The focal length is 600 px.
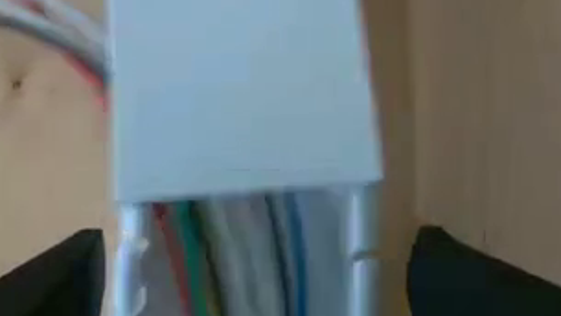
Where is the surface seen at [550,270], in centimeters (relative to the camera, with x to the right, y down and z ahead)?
(7.0, 3.0, 16.8)

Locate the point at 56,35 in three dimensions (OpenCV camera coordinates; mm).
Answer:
(-67, -36, 169)

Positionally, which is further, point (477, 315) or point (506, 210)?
point (506, 210)

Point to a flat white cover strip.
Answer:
(236, 2)

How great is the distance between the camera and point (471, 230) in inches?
6.62

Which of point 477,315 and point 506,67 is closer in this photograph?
point 477,315

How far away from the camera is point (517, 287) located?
0.09m

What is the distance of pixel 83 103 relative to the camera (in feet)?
0.55

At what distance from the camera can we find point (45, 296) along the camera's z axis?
7.4cm

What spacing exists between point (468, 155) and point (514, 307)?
0.10 m

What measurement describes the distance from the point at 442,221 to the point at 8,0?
0.14 metres

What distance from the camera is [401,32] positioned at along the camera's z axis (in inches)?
6.89

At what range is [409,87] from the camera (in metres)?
0.17

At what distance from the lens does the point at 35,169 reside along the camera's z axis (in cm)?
16.3

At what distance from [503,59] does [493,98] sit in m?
0.01

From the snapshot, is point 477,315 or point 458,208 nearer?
point 477,315

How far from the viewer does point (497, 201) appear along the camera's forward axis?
6.68 inches
